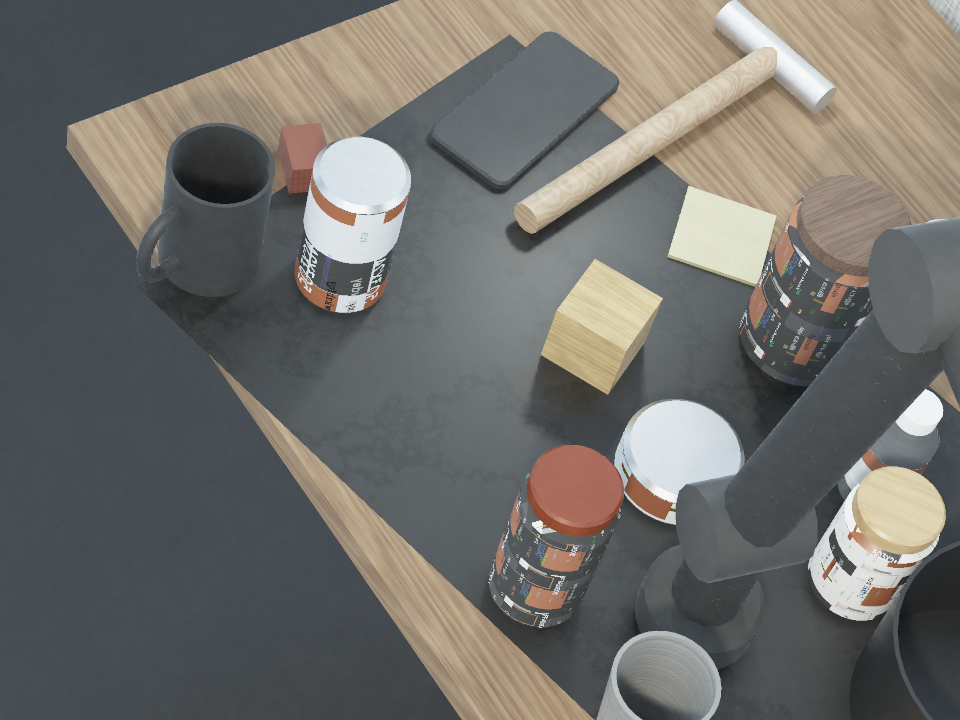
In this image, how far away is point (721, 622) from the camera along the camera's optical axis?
1420 mm

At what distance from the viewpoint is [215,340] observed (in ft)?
4.985

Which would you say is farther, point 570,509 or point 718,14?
point 718,14

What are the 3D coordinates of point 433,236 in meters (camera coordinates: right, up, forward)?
(-0.034, 0.090, 1.604)

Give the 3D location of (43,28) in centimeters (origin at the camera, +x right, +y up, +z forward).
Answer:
(-54.0, 41.0, 273.1)

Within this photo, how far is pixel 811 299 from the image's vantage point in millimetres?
1502

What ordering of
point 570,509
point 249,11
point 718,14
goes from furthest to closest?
point 249,11 → point 718,14 → point 570,509

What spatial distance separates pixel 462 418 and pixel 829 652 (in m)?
0.293

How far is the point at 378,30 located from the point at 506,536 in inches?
19.32

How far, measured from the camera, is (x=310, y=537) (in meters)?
2.398

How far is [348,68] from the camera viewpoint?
5.511ft

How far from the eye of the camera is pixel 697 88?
170.4 centimetres

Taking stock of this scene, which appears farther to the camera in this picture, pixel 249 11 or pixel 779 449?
pixel 249 11

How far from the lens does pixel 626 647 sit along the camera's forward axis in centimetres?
131.7

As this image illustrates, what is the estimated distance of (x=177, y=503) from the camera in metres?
2.392

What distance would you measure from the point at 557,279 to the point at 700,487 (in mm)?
306

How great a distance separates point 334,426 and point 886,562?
0.378m
